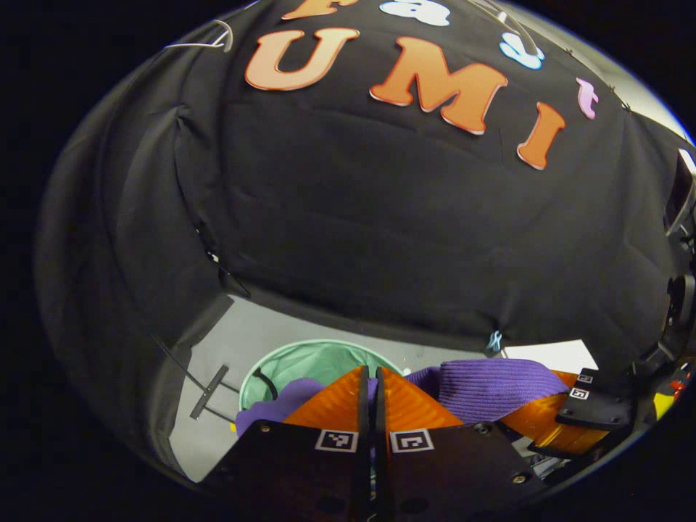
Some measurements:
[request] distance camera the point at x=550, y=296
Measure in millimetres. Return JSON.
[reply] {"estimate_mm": 606}
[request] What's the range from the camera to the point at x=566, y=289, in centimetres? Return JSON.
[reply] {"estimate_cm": 57.4}
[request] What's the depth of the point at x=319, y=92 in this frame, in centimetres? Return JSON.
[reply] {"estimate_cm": 36.8}
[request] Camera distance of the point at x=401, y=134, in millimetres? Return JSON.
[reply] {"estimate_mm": 413}
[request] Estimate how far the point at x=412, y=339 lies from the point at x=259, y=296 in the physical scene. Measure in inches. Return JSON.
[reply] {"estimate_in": 23.0}
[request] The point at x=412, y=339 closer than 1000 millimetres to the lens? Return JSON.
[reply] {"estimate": true}
